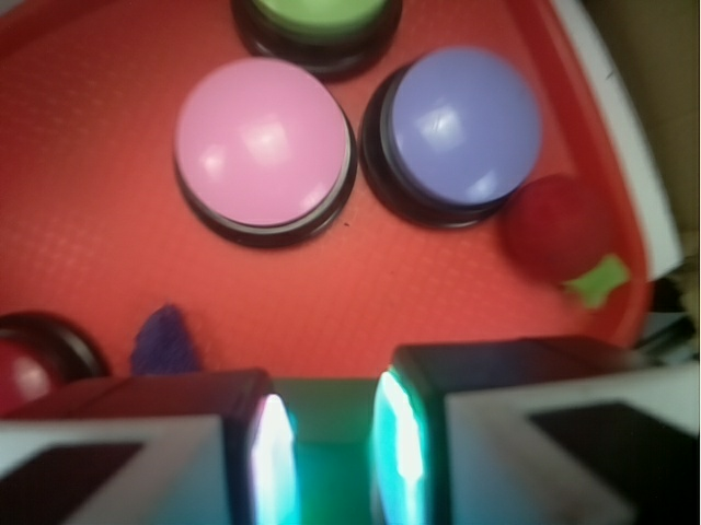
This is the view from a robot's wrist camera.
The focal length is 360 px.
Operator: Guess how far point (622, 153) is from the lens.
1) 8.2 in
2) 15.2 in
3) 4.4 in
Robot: 1
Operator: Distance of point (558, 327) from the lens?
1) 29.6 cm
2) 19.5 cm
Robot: 2
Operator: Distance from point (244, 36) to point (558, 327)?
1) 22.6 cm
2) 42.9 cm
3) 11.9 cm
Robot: 1
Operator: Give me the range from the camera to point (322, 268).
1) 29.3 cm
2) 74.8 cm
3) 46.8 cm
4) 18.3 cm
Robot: 4
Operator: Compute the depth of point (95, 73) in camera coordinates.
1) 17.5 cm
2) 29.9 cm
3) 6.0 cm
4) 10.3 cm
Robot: 1
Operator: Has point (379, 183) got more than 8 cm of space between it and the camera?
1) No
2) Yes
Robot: 2
